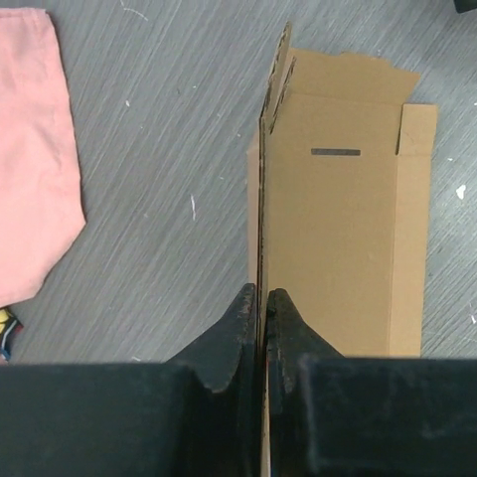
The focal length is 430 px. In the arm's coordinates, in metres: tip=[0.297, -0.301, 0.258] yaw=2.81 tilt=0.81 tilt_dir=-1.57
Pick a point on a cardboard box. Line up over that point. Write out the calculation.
Cardboard box: pixel (341, 149)
Where the gripper would land: (341, 239)
Error right in the picture ≈ -0.001 m
Error up in the picture ≈ 0.064 m
Picture right, in the arm's axes = (cos(yaw), sin(yaw)) = (cos(2.81), sin(2.81)) = (-0.946, 0.326)
Picture up, in the arm's axes = (-sin(yaw), cos(yaw)) = (-0.326, -0.946)
Move = error right · picture right + error up · picture up = -0.001 · (-0.946, 0.326) + 0.064 · (-0.326, -0.946) = (-0.020, -0.061) m
Target = tip + move = (0.297, -0.301) + (-0.020, -0.061) = (0.277, -0.362) m
Length of the move = √((-0.020)² + (-0.061)²) = 0.064 m
Lined up to begin with (within 0.02 m)? 0.064 ≥ 0.02, so no
